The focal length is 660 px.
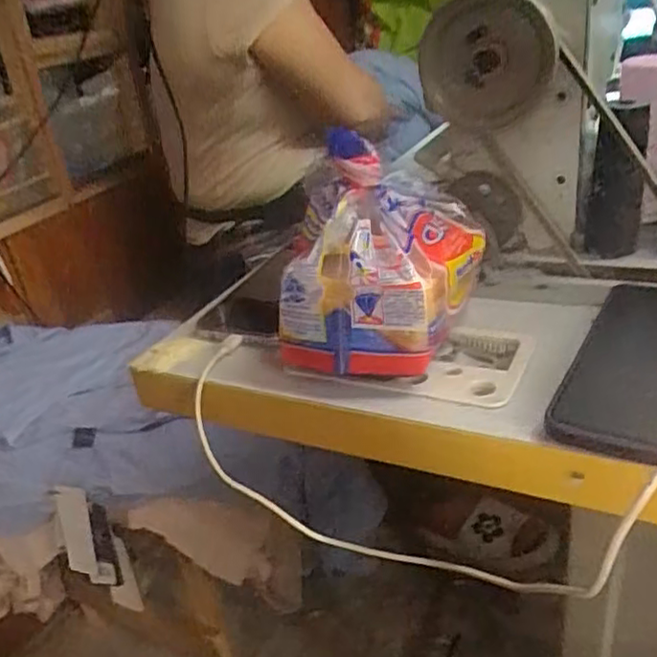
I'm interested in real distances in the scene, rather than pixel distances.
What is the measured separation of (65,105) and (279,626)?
3.033 feet

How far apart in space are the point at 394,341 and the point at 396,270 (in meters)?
0.042

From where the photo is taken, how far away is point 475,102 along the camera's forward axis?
0.476 metres

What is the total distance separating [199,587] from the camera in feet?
2.969

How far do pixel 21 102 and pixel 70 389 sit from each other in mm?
419

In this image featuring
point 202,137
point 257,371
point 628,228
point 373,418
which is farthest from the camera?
point 202,137

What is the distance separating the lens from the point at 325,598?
1146mm

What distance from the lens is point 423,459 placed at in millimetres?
383

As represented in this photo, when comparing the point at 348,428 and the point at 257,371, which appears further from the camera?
the point at 257,371

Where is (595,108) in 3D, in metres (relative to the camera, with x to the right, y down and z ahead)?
(0.199, -0.164, 0.490)

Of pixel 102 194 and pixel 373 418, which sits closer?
pixel 373 418

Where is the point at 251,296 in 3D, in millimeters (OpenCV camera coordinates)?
(-113, -47, 963)

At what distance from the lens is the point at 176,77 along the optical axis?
86.7 centimetres

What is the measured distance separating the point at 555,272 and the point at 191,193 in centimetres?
62.0

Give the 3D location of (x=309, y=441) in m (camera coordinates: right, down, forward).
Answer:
(-0.012, 0.072, 0.420)

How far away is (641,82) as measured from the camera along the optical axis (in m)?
0.506

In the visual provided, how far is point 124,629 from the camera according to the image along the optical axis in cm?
105.8

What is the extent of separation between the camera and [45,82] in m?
1.062

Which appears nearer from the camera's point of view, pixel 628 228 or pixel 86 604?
pixel 628 228

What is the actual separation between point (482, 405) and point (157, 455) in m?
0.479

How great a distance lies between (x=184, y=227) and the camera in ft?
3.181

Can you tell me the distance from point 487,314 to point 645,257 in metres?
0.148

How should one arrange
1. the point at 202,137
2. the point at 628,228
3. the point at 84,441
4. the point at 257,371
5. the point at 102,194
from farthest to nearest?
the point at 102,194, the point at 202,137, the point at 84,441, the point at 628,228, the point at 257,371
